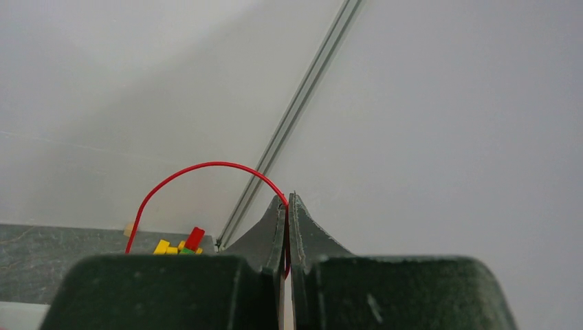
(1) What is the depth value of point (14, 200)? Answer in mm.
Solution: 628 millimetres
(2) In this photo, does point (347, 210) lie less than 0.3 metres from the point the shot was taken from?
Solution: no
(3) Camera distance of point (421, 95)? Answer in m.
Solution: 0.445 metres
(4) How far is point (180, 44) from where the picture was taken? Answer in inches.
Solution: 22.1 inches
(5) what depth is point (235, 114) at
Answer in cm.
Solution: 69.1 centimetres
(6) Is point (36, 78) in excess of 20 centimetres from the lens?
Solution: yes
